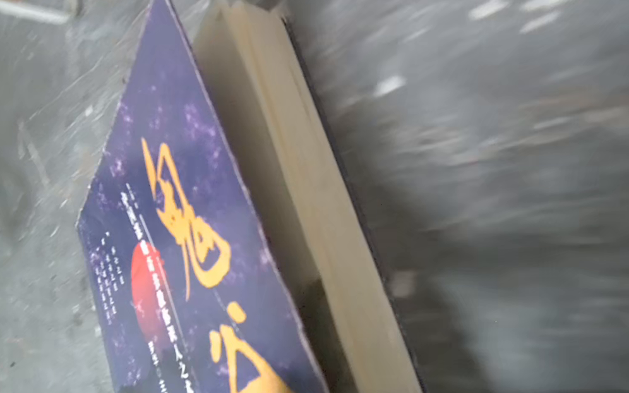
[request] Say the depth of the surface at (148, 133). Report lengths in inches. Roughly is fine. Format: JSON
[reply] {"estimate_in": 5}
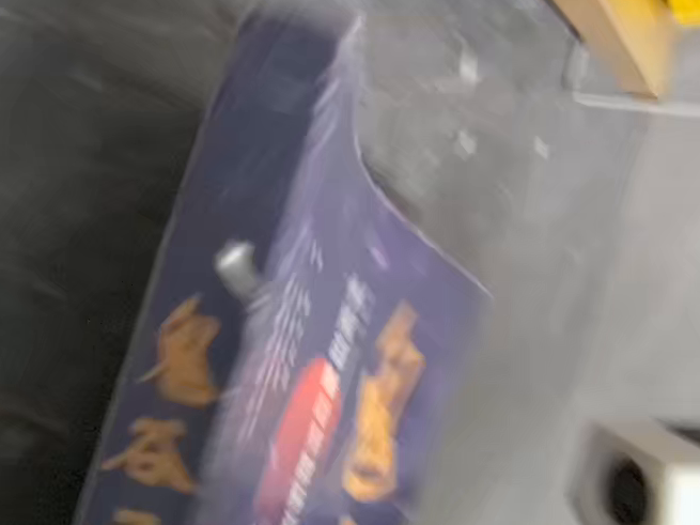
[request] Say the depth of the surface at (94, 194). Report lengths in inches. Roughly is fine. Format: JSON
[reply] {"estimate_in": 4}
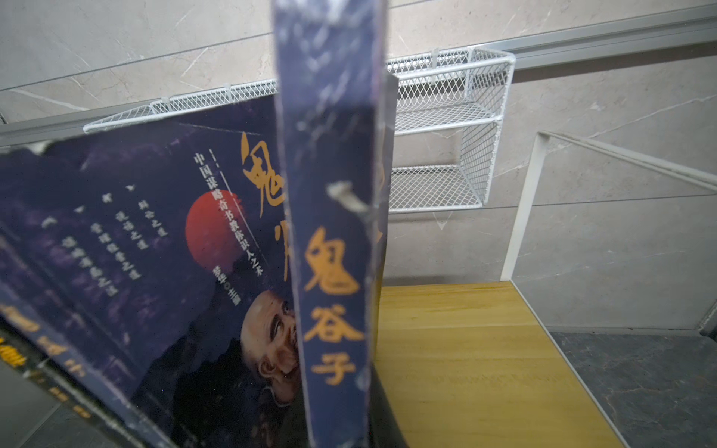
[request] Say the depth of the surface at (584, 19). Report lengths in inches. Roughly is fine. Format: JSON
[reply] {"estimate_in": 11}
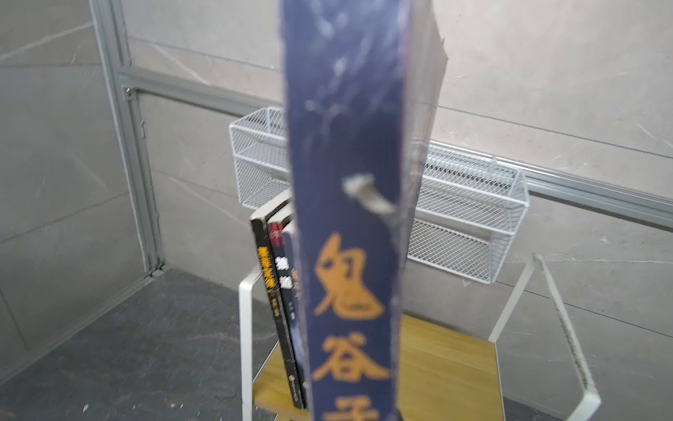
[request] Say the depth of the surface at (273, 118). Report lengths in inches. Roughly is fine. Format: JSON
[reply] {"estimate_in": 23}
